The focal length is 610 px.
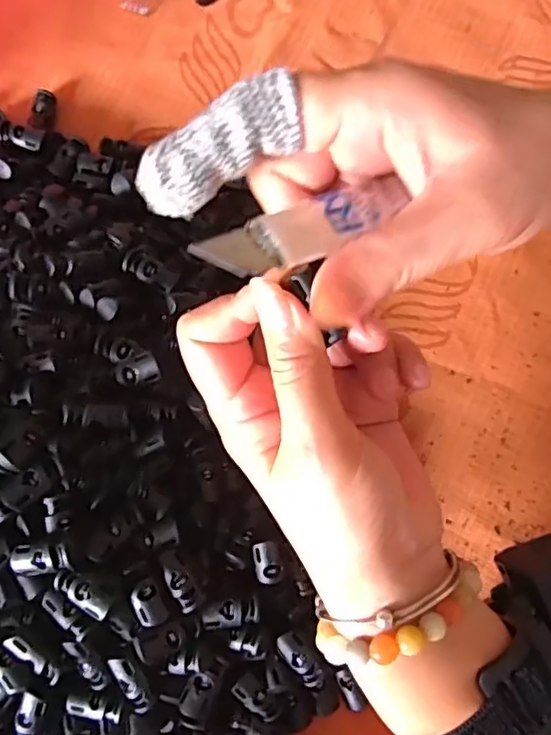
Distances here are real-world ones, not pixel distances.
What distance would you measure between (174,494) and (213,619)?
2.29 inches

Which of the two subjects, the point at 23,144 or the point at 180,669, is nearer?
the point at 180,669

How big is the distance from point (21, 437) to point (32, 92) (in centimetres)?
24.5

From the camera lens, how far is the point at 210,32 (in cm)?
40.8

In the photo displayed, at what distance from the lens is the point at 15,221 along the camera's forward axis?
32.8 centimetres

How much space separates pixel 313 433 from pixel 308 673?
136 millimetres

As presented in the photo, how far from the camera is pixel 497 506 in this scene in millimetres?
304

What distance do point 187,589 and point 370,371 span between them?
12.3 cm

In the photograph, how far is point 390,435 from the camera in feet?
0.790

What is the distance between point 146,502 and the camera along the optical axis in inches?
10.62

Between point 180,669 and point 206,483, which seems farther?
point 206,483

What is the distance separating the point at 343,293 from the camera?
18.1 cm

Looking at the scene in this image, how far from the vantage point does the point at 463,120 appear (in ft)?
0.605

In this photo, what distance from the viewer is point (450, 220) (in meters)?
0.179

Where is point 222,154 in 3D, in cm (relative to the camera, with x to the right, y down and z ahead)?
(-1.6, -6.4, 19.4)

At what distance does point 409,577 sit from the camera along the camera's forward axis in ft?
0.682

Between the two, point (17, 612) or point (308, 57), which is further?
point (308, 57)

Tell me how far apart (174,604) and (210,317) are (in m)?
0.126

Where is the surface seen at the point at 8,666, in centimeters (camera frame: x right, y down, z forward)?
(-11.1, 12.4, 24.6)

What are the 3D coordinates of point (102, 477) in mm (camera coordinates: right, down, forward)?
(-76, 49, 269)

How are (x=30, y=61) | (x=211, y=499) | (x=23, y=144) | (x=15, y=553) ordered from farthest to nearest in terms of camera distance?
(x=30, y=61)
(x=23, y=144)
(x=211, y=499)
(x=15, y=553)

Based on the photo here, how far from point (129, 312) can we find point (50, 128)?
15.6cm

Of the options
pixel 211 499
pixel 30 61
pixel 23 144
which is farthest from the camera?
pixel 30 61
